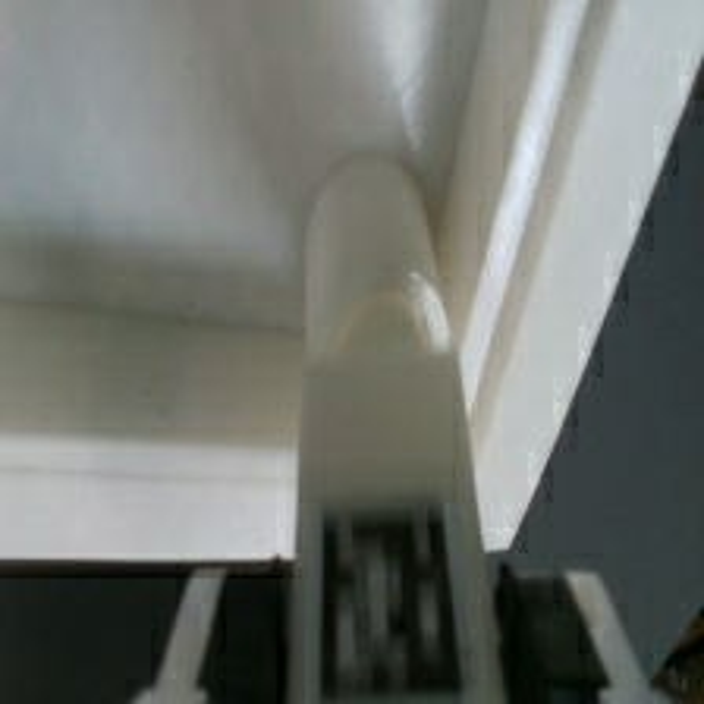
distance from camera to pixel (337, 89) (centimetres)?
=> 11.5
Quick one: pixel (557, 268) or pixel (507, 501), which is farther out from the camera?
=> pixel (507, 501)
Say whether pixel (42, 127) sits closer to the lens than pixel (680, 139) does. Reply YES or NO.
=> YES
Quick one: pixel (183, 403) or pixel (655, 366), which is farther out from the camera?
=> pixel (655, 366)
